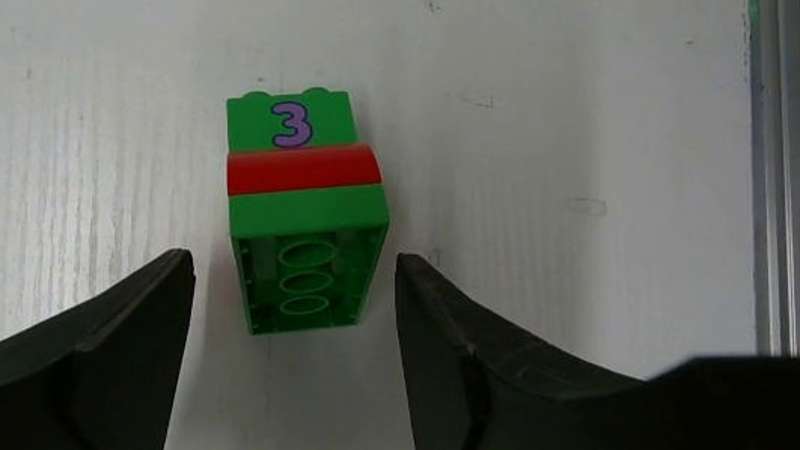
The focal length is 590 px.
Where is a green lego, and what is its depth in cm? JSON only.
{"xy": [315, 118], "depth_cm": 14.0}
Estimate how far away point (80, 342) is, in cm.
8.8
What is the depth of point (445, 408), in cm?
9.3
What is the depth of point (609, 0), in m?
0.194
